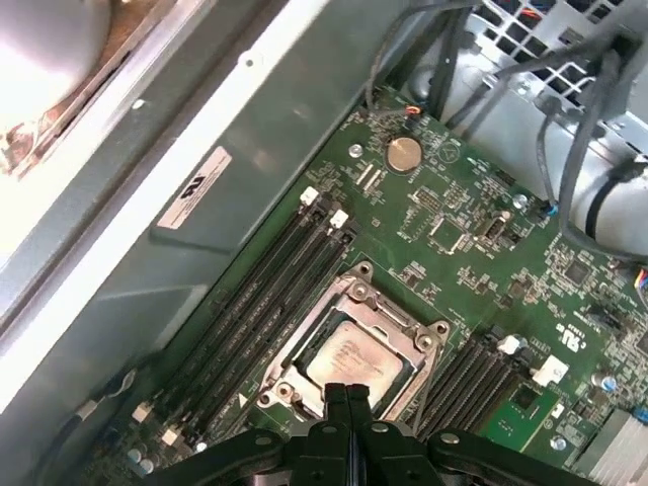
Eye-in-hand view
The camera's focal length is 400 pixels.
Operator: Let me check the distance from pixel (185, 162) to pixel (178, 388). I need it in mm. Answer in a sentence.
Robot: Between pixel (185, 162) and pixel (178, 388), the distance is 181 millimetres.
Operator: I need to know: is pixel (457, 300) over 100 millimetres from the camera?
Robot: Yes
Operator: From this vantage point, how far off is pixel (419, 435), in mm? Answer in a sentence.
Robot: Pixel (419, 435) has a depth from the camera of 226 millimetres.
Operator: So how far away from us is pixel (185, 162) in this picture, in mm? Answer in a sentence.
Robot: The camera is separated from pixel (185, 162) by 85 millimetres.
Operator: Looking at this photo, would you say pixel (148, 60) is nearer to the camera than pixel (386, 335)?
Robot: No
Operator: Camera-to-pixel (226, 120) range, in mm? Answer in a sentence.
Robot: The photo places pixel (226, 120) at a depth of 86 millimetres.
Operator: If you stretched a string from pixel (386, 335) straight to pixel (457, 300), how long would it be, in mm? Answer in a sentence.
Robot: The direct distance between pixel (386, 335) and pixel (457, 300) works out to 47 millimetres.
